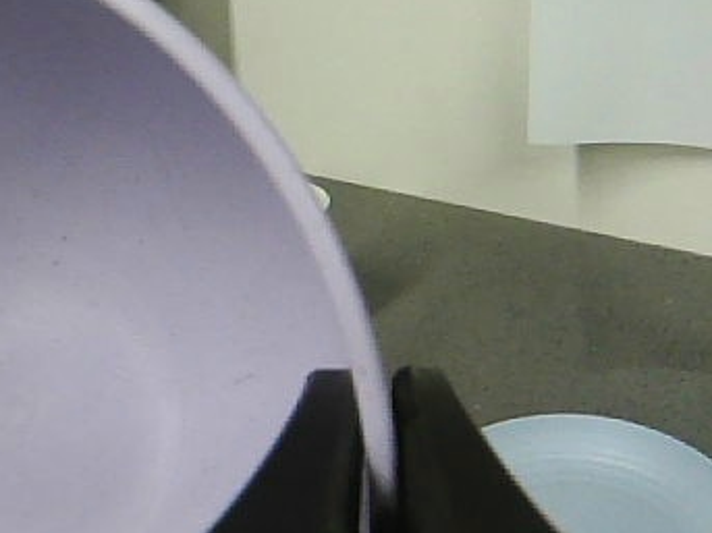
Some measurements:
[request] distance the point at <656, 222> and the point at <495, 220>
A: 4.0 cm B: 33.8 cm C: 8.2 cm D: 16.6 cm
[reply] D
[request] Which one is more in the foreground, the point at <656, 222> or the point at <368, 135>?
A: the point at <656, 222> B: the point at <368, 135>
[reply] A
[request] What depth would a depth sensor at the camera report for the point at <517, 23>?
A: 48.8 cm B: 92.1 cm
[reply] B
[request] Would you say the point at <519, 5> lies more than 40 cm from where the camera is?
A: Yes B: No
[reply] A
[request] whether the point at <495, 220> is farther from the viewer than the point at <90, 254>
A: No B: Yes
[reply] B
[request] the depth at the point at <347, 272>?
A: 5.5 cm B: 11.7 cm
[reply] B
